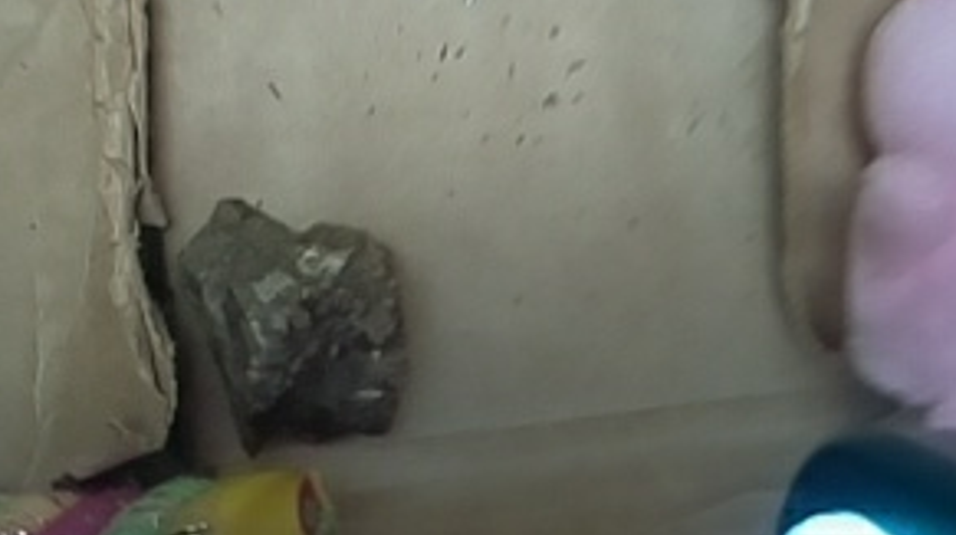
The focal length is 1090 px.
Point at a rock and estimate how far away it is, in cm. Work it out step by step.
Pixel: (294, 306)
Opposite edges: (280, 226), (312, 437)
Span in the image = √((312 - 280)² + (437 - 226)²) = 213 px
True span ≈ 3.4 cm
Distance from the camera = focal length × true span / span in the image = 1090 × 3.4 / 213 = 17.4 cm
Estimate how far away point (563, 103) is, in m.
0.179
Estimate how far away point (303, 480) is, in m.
0.148
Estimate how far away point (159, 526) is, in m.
0.147
